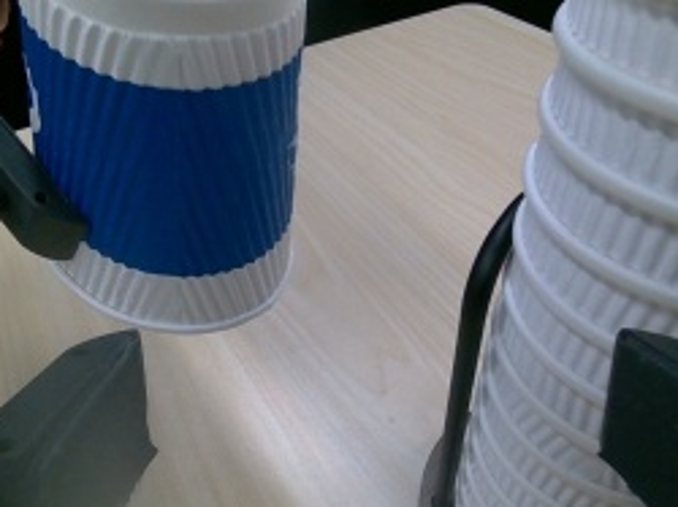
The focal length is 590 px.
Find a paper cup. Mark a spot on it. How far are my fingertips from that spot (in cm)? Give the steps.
Where the fingertips would meet: pixel (368, 359), depth ≈ 11.2 cm
Paper cup: pixel (164, 77), depth ≈ 11.6 cm
Forward = object depth - fingertip depth = 11.6 - 11.2 = 0.4 cm
Right of the fingertips ≈ -4.0 cm
Down from the fingertips ≈ -5.5 cm
Straight-line distance = √(forward² + right² + down²) = √(0.4² + (-4.0)² + (-5.5)²) = 6.8 cm
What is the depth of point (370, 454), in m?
0.25
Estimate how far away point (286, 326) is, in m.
0.30
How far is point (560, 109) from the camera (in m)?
0.11
